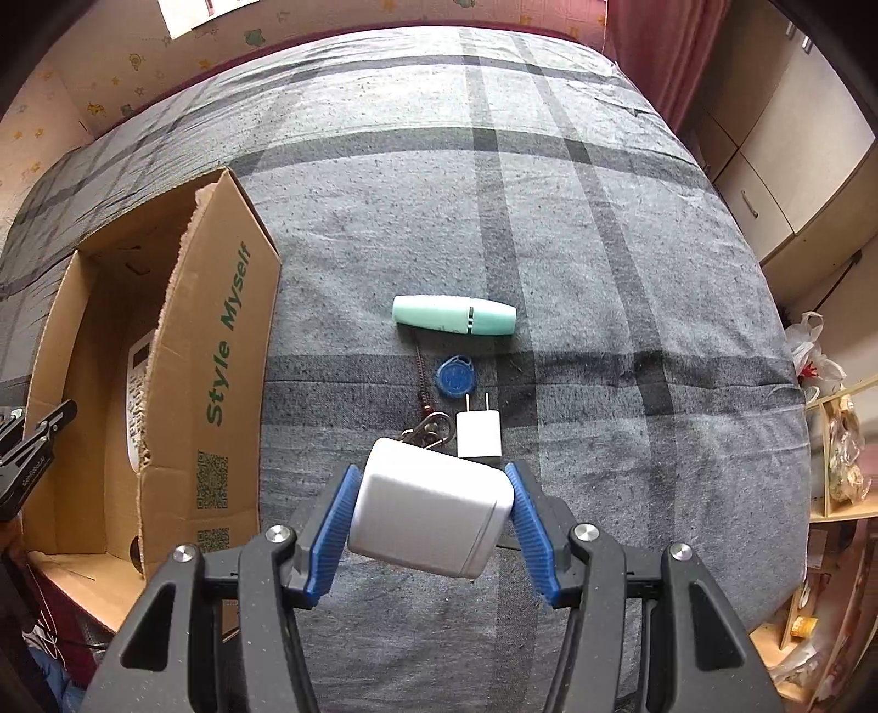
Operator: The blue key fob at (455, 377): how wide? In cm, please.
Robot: I'd put it at 2.9 cm.
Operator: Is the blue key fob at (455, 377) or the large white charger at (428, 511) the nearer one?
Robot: The closer one is the large white charger.
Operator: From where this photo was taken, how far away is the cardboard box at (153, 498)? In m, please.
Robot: 0.108 m or so.
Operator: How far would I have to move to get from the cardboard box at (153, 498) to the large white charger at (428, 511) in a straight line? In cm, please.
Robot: Straight line: 12.7 cm.
